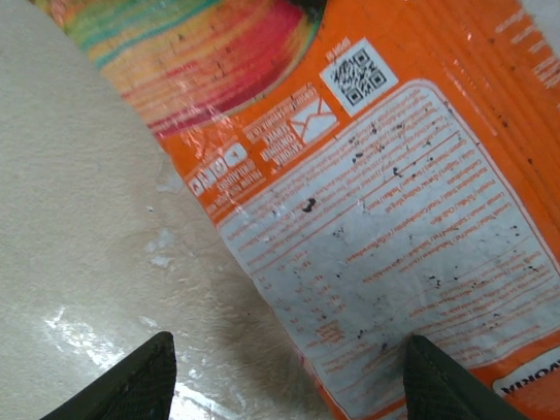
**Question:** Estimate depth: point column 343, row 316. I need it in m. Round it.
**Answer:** Approx. 0.09 m

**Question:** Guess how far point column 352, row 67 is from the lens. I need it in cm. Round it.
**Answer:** Approx. 8 cm

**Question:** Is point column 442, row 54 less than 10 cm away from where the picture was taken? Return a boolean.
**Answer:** True

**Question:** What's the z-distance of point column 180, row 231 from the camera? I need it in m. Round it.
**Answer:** Approx. 0.12 m

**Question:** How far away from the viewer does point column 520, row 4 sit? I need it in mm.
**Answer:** Approx. 79 mm

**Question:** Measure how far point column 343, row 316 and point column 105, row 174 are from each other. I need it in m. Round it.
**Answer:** Approx. 0.08 m

